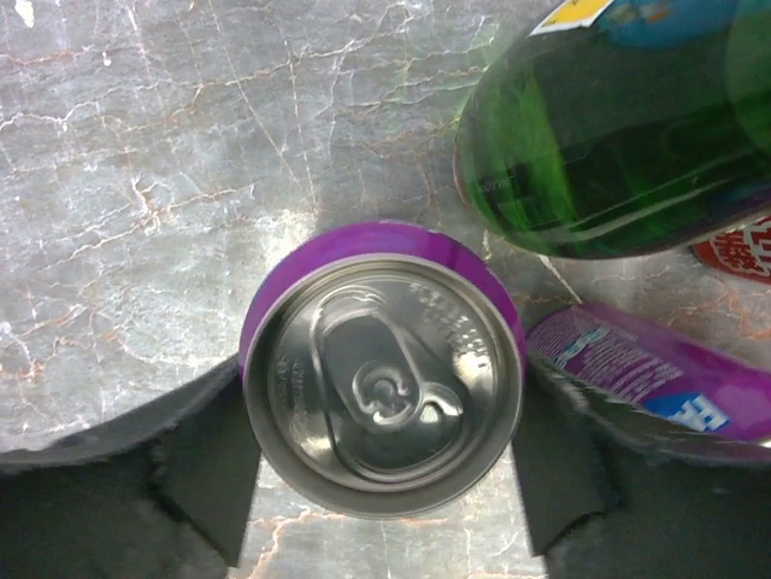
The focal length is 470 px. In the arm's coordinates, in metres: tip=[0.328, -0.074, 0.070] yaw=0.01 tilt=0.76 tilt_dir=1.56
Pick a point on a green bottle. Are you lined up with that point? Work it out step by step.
Green bottle: at (614, 138)
Going straight down, the gripper lands at: (385, 349)
Error right in the picture ~ 0.039 m
Error up in the picture ~ 0.052 m
Picture right, in the arm's axes = (cos(yaw), sin(yaw)) = (cos(0.01), sin(0.01)) = (1.000, 0.010)
Picture up, in the arm's axes = (-sin(yaw), cos(yaw)) = (-0.010, 1.000)
Move = error right * picture right + error up * picture up = 0.039 * (1.000, 0.010) + 0.052 * (-0.010, 1.000) = (0.038, 0.052) m
Goal = tip + move = (0.328, -0.074) + (0.038, 0.052) = (0.366, -0.022) m
Length of the move = sqrt(0.038**2 + 0.052**2) = 0.064 m
Lined up (within 0.02 m)? 0.064 >= 0.02, so no
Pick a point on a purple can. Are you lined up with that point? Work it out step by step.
Purple can: at (381, 355)
Going straight down, the gripper lands at: (385, 349)
Error right in the picture ~ -0.001 m
Error up in the picture ~ 0.013 m
Picture right, in the arm's axes = (cos(yaw), sin(yaw)) = (cos(0.01), sin(0.01)) = (1.000, 0.010)
Picture up, in the arm's axes = (-sin(yaw), cos(yaw)) = (-0.010, 1.000)
Move = error right * picture right + error up * picture up = -0.001 * (1.000, 0.010) + 0.013 * (-0.010, 1.000) = (-0.001, 0.013) m
Goal = tip + move = (0.328, -0.074) + (-0.001, 0.013) = (0.327, -0.061) m
Length of the move = sqrt((-0.001)**2 + 0.013**2) = 0.013 m
Lined up (within 0.02 m)? 0.013 < 0.02, so yes
